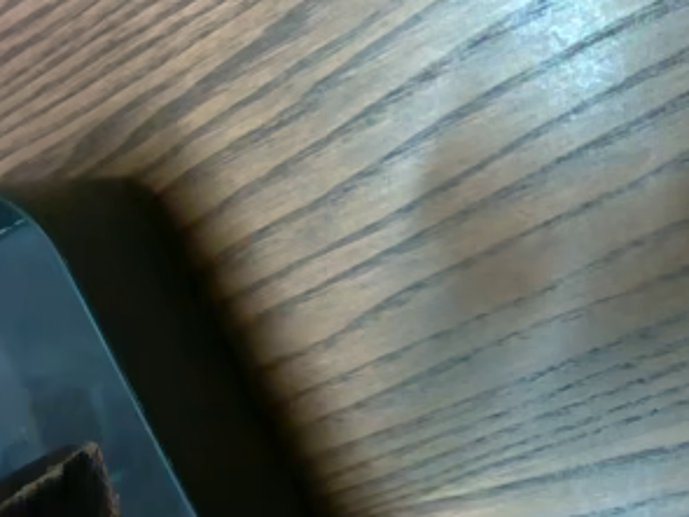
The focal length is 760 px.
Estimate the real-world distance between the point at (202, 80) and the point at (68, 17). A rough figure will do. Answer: 4 centimeters
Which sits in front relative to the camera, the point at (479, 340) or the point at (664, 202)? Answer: the point at (664, 202)
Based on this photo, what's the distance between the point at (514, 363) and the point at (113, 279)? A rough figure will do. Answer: 9 centimeters
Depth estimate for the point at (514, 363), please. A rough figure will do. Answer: 17 centimeters
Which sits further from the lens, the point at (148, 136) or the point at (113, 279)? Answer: the point at (148, 136)
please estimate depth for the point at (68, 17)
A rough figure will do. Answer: 19 centimeters
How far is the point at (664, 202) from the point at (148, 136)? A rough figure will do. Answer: 12 centimeters
